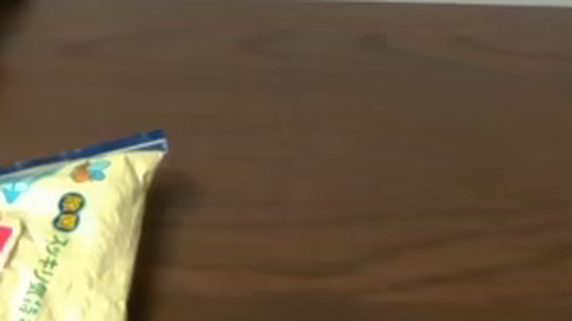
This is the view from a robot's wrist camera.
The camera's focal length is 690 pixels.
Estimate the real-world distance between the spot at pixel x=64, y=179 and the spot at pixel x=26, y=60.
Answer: ~9 inches
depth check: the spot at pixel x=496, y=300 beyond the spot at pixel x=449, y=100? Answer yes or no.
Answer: No
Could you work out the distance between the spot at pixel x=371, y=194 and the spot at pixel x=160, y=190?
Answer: ~4 inches
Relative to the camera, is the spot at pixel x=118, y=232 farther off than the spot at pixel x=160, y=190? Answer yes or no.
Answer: No
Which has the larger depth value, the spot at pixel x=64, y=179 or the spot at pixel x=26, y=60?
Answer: The spot at pixel x=26, y=60
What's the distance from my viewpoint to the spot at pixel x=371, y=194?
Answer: ~15 inches
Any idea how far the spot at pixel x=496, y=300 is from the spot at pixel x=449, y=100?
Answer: ~7 inches
